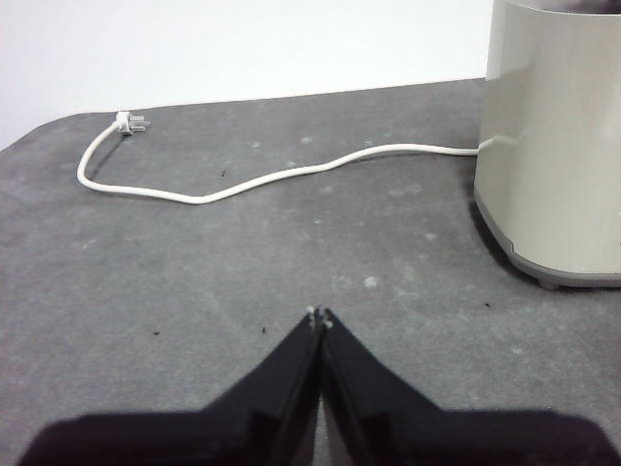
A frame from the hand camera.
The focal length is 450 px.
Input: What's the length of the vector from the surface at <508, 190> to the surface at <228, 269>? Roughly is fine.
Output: It comes to 21 centimeters.
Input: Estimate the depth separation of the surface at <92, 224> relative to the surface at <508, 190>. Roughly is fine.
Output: By about 14 centimeters.
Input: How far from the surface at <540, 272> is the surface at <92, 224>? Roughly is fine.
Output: I'd say 39 centimeters.
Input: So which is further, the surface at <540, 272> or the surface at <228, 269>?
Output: The surface at <228, 269> is more distant.
